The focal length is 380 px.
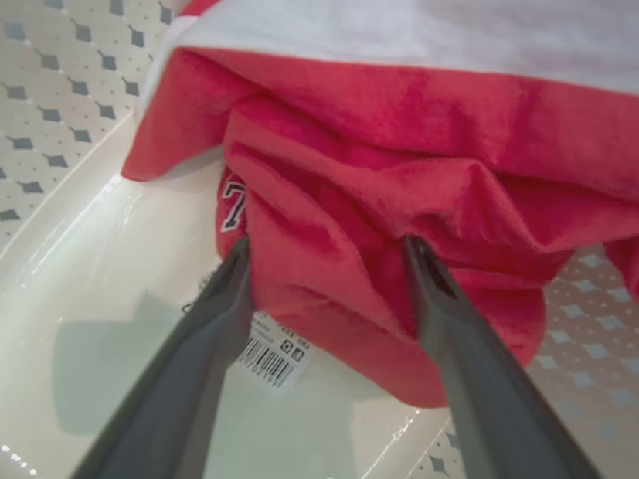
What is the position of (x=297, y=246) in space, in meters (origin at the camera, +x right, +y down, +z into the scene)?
(-0.006, 0.002, 0.096)

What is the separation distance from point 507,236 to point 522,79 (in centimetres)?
3.5

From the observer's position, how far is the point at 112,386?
0.17 meters

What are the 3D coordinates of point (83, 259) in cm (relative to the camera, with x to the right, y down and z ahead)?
(-10.0, 0.9, 16.4)

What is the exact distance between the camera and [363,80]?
82 mm

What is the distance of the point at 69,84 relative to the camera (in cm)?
12.1

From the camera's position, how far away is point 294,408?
0.563 ft

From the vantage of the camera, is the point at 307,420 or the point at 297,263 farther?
the point at 307,420

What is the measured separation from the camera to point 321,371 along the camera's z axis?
171mm

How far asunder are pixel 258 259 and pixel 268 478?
0.399 ft

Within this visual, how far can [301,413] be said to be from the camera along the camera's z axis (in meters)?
0.17

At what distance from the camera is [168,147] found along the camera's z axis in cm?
13.1

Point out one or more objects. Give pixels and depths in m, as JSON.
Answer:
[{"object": "barcode label", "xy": [273, 355], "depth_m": 0.170}]

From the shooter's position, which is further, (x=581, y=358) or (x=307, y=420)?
(x=307, y=420)

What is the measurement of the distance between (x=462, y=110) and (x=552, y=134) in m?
0.02

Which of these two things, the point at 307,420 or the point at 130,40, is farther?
the point at 307,420

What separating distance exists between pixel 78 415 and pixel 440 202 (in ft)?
0.57

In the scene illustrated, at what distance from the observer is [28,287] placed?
0.16 meters
